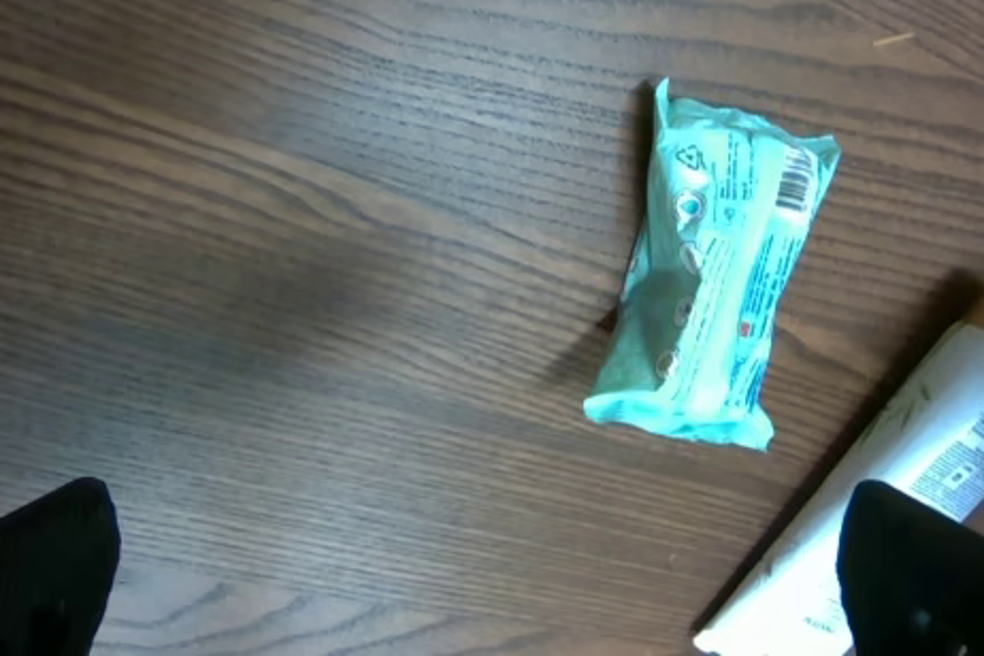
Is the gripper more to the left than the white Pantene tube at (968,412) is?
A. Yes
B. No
A
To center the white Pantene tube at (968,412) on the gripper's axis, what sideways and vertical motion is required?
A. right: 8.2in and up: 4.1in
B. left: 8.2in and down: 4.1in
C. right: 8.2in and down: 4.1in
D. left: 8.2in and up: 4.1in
C
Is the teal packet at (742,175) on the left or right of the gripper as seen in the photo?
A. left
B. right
B
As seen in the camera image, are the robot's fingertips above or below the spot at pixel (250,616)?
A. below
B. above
B
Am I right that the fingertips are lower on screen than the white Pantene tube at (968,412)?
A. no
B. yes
B
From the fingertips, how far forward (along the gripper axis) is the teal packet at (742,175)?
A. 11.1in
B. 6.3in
B
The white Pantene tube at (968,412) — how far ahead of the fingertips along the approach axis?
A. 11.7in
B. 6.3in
B
